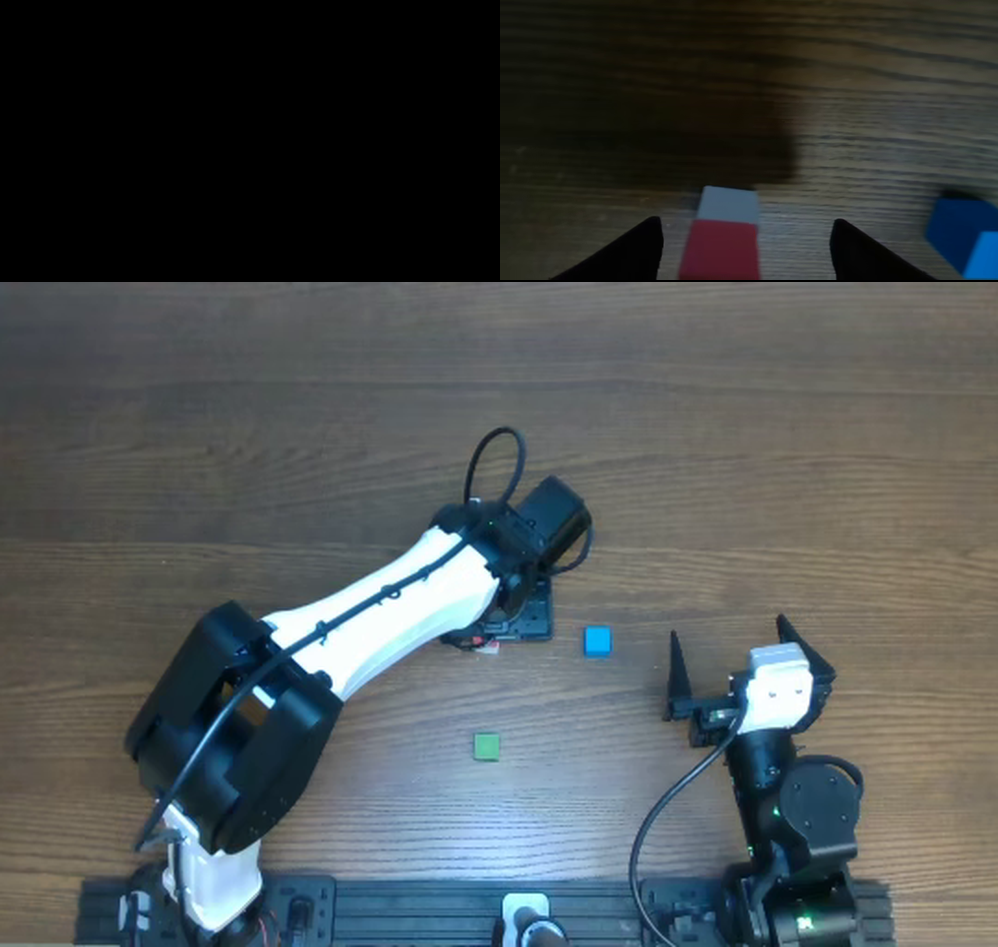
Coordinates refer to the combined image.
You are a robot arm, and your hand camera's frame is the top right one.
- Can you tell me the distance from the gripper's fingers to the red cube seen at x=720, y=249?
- The gap is 14 mm.
